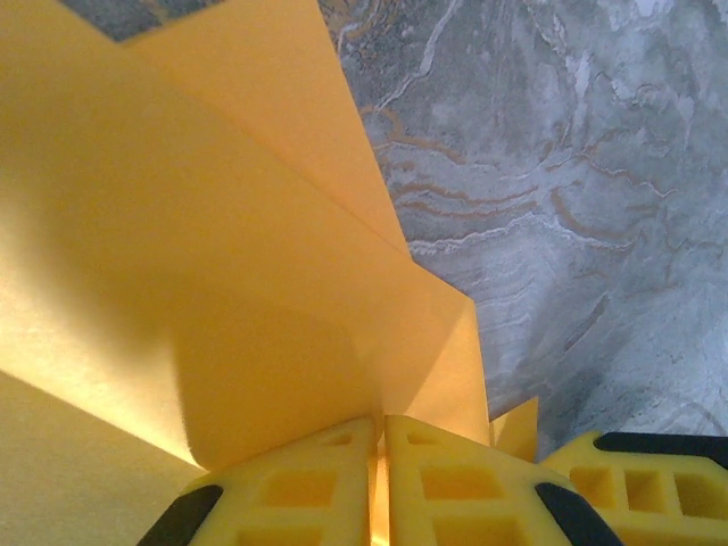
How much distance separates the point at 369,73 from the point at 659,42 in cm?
9.7

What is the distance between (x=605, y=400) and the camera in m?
0.160

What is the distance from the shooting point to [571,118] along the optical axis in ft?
0.347

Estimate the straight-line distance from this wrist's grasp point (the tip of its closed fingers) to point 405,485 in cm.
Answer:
3.0

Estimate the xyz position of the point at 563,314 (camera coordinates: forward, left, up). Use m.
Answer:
(0.126, -0.055, -0.012)

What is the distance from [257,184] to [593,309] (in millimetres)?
115

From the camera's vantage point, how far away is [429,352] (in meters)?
0.093

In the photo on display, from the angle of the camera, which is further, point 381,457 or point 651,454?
point 651,454

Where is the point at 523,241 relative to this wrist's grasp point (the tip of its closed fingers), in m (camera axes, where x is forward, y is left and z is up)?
(0.014, -0.036, 0.043)

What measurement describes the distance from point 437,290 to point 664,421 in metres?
0.181

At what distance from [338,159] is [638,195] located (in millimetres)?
109

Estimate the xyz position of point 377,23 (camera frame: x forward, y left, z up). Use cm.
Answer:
(7.0, -0.1, 4.0)

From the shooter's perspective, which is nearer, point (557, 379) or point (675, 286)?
point (557, 379)

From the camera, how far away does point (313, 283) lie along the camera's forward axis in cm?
7.1

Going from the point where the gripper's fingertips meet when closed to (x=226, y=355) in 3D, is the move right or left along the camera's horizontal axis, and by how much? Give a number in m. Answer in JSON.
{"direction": "left", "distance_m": 0.022}

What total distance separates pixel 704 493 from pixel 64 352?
0.445ft

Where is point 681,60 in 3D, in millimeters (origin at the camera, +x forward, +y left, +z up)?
(129, -92, 62)

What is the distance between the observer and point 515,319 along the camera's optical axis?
11.3 centimetres

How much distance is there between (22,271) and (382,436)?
0.069 m

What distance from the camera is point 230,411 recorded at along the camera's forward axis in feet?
0.226

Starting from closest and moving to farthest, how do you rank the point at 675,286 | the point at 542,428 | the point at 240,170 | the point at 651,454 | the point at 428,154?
the point at 240,170, the point at 428,154, the point at 651,454, the point at 542,428, the point at 675,286

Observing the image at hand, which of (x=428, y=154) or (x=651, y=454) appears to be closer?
(x=428, y=154)

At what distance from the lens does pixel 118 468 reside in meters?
0.061

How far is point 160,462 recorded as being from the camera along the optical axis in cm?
6.4

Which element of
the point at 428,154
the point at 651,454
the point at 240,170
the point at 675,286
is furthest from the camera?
the point at 675,286

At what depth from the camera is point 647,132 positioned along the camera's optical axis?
12.9cm

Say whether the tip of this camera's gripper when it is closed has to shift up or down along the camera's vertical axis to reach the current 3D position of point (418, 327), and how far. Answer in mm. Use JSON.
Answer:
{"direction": "up", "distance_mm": 24}
